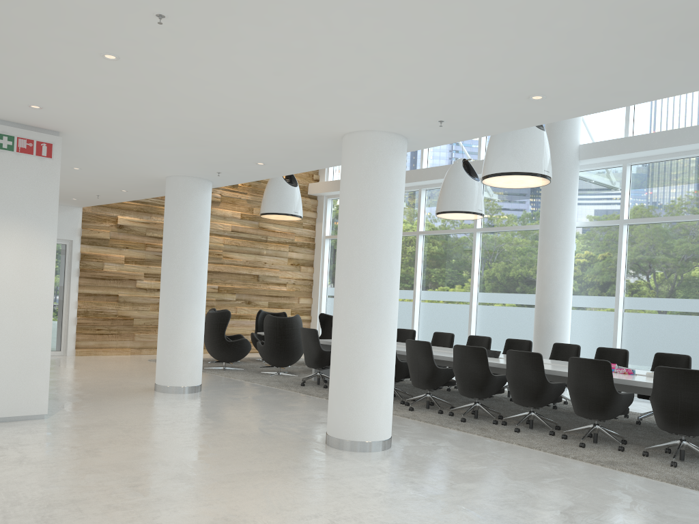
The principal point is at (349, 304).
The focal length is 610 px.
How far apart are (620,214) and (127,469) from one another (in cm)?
957

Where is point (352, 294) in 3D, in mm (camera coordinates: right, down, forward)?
(30, -92, 5858)

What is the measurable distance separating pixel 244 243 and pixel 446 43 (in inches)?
464

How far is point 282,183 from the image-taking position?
476 inches

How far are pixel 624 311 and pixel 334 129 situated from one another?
24.8 feet

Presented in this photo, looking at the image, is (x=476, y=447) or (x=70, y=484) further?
(x=476, y=447)

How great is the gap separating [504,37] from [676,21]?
933mm

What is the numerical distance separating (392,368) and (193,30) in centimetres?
352

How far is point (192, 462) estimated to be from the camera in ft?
16.9

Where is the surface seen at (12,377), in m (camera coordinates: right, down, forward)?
(-3.50, 0.77, 6.30)

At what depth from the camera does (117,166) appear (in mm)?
8171

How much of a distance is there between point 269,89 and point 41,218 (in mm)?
3170

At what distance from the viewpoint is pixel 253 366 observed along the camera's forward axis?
12328mm

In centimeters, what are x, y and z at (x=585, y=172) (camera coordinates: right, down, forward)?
(456, -253, 1170)

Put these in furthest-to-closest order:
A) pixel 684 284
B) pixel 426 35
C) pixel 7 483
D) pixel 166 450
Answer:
pixel 684 284 → pixel 166 450 → pixel 7 483 → pixel 426 35

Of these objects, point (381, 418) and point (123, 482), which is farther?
point (381, 418)

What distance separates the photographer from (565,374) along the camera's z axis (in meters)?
7.29

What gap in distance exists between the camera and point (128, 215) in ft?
43.4

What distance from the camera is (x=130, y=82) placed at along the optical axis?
191 inches

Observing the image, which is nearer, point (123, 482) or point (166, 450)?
point (123, 482)

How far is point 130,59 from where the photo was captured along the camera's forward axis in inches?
172

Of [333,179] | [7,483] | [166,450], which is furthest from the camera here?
[333,179]

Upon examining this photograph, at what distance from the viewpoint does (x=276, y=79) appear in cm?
460
